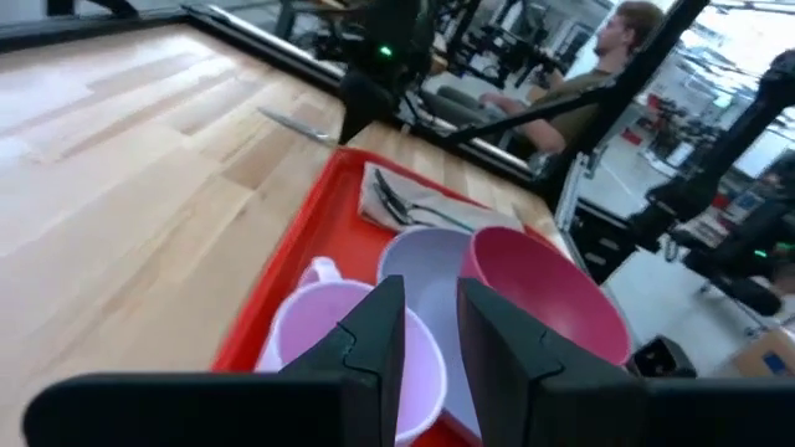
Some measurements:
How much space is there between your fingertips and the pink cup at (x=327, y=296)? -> 11 centimetres.
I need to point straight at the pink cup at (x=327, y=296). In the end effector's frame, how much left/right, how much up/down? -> Left by 5 centimetres, then down by 5 centimetres.
